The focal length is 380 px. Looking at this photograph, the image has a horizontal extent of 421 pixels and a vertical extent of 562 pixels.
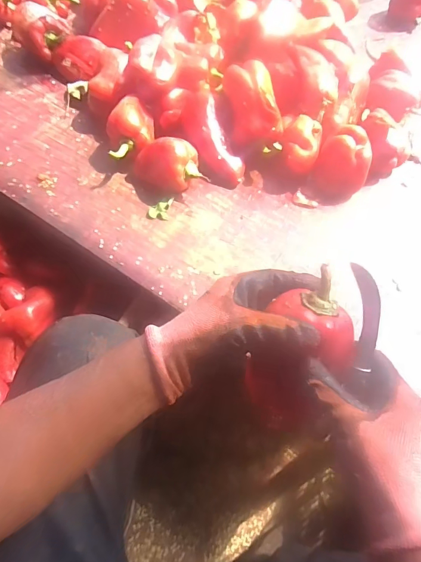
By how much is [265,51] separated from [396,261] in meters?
0.416

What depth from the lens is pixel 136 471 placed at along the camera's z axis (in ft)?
2.357

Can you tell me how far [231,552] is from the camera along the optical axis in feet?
2.221

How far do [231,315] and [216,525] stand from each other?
1.906ft

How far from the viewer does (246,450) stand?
747 millimetres

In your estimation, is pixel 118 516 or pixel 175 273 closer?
pixel 118 516

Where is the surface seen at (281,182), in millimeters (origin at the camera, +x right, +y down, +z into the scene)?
(118, -162, 626)

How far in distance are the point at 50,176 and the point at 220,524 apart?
0.683m

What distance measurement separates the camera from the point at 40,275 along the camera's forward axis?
66.3 cm

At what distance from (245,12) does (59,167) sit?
1.411ft

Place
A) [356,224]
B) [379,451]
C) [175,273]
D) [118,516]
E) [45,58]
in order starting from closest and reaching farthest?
[379,451], [118,516], [175,273], [356,224], [45,58]

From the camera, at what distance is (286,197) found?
0.619m

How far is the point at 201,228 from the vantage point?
57.7cm

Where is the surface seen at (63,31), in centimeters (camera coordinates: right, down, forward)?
(-27.1, -45.9, 69.8)

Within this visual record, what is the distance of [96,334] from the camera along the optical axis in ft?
1.197

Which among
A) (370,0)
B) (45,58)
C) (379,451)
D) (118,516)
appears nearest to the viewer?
(379,451)

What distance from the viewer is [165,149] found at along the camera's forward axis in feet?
1.823

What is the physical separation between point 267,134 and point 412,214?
0.909ft

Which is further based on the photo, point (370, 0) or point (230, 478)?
point (370, 0)

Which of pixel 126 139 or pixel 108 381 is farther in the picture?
pixel 126 139

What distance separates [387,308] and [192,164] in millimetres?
355

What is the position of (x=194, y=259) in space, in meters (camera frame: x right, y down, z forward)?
(-0.024, -0.032, 0.552)

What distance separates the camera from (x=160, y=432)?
75.0 centimetres
